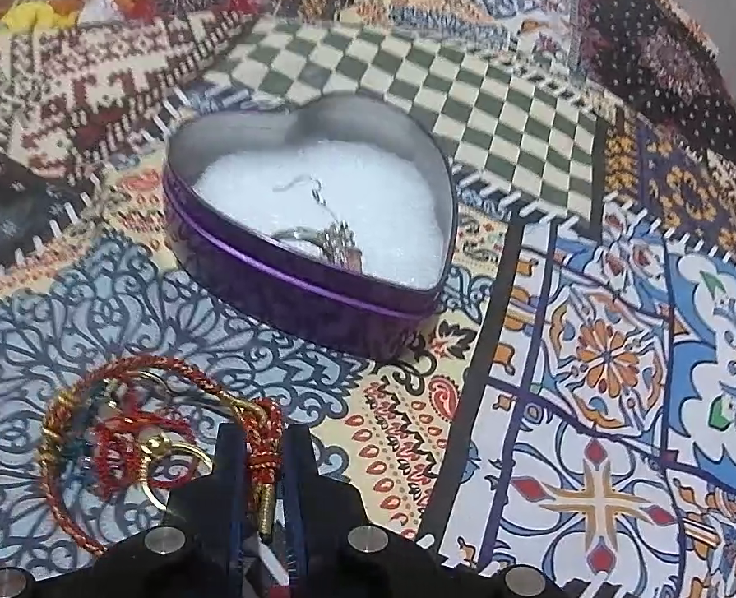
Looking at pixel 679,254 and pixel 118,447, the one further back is pixel 679,254.
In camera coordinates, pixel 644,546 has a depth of 12.1 centimetres.
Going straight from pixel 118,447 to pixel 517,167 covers 21.0 centimetres.
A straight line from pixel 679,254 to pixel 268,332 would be 21.3 centimetres long.
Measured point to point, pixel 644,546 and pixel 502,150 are 18.7 centimetres apart.
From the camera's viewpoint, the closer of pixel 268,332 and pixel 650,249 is pixel 268,332.
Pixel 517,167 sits 23.6 centimetres from the camera.
